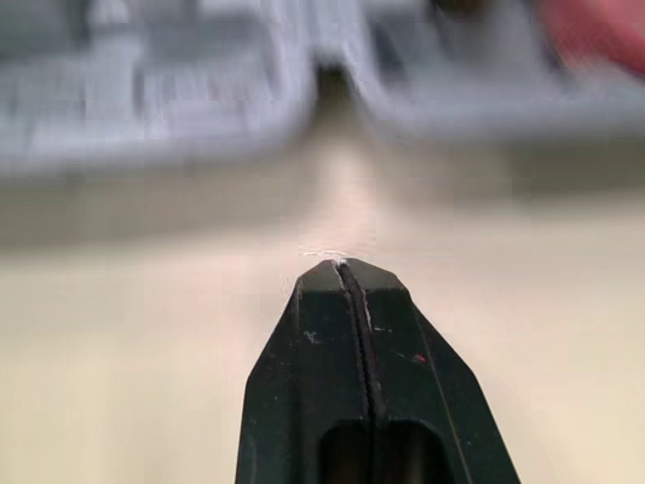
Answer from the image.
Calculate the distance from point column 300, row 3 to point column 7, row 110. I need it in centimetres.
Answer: Around 6.7 cm.
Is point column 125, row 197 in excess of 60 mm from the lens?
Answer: Yes.
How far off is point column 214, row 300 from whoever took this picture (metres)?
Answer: The camera is 0.103 m from point column 214, row 300.
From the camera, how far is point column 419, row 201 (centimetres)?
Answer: Looks like 11.1 cm.
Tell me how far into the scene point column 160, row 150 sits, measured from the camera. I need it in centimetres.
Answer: 9.4 cm from the camera.
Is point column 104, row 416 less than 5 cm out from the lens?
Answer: No.
